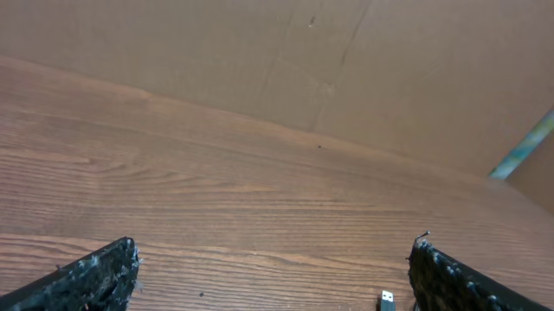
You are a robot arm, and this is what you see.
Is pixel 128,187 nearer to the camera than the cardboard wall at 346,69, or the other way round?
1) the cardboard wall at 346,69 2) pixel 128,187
2) pixel 128,187
